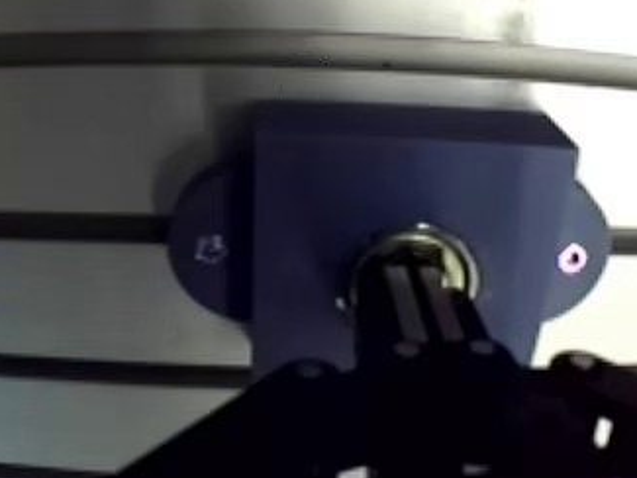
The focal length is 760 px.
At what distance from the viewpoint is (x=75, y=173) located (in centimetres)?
18.9

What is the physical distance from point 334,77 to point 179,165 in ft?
0.149

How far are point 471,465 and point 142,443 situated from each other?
0.509 feet

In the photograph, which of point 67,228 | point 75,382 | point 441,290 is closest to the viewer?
point 441,290

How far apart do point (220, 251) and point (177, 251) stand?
0.44 inches

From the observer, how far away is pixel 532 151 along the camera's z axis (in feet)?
0.546

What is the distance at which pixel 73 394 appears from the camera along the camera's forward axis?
0.738 feet

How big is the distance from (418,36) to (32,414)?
0.167 m

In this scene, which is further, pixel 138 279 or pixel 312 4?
pixel 138 279

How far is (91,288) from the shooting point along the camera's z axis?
0.206 m

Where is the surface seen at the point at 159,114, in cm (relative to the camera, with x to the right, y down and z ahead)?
(-3.9, -3.1, 18.3)

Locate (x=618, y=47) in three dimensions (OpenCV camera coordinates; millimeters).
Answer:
(77, -48, 178)

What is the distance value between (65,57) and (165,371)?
0.101 meters

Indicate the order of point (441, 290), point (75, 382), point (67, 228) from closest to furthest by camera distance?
point (441, 290) → point (67, 228) → point (75, 382)

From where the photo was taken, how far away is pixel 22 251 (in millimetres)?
200

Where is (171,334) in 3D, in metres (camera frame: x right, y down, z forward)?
(-0.042, 0.028, 0.214)

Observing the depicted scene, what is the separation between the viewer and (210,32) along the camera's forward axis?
0.585ft

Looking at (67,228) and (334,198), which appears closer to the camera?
(334,198)

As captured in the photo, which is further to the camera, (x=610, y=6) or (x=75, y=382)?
(x=75, y=382)

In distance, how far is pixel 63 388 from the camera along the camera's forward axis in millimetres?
224

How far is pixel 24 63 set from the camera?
17.6cm

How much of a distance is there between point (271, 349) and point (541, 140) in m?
0.083

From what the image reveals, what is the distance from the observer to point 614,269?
21.0cm
